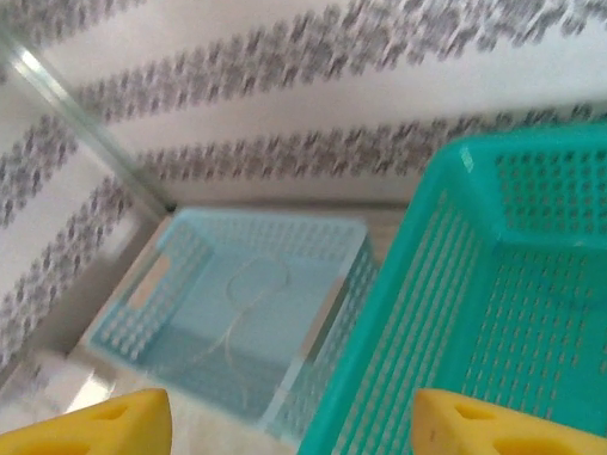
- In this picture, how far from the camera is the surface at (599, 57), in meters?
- 0.348m.
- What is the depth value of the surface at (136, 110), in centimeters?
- 66.9cm.
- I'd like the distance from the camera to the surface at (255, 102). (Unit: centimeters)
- 54.8cm.
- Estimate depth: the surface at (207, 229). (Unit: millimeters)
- 620mm.
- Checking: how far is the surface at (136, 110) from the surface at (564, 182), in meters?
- 0.549m.
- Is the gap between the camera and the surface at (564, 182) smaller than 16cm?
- No.
